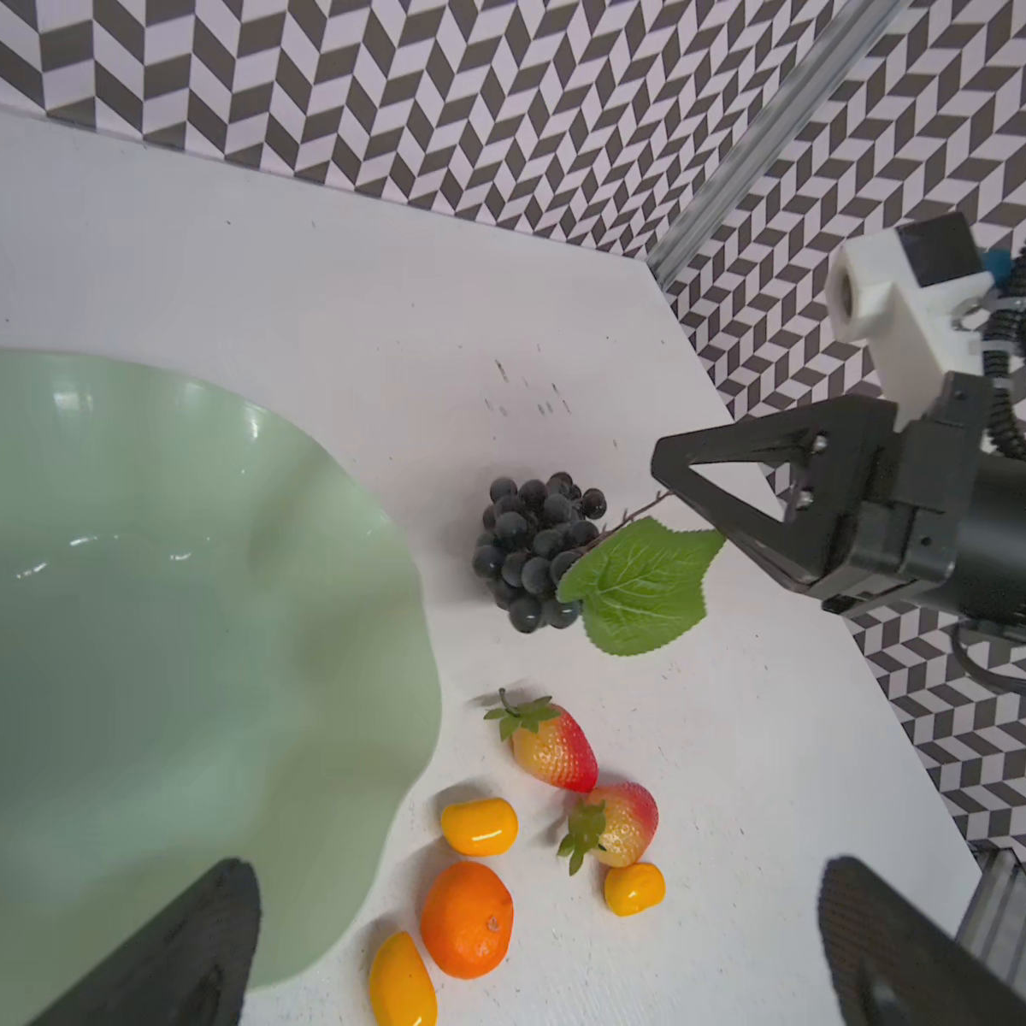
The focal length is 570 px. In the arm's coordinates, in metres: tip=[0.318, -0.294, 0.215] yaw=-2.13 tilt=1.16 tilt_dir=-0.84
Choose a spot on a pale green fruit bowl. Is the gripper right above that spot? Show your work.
Pale green fruit bowl: pixel (38, 657)
Spot straight below the gripper: (291, 914)
Gap right in the image ≈ -0.099 m
Gap up in the image ≈ 0.076 m
Image right, in the arm's axes = (cos(yaw), sin(yaw)) = (cos(-2.13), sin(-2.13)) = (-0.531, -0.848)
Image up, in the arm's axes = (-sin(yaw), cos(yaw)) = (0.848, -0.531)
Move = gap right × image right + gap up × image up = -0.099 × (-0.531, -0.848) + 0.076 × (0.848, -0.531) = (0.117, 0.044) m
New position = tip + move = (0.318, -0.294) + (0.117, 0.044) = (0.435, -0.250) m
Length of the move = √(0.117² + 0.044²) = 0.125 m
Lined up (within 0.02 m)? 0.125 ≥ 0.02, so no
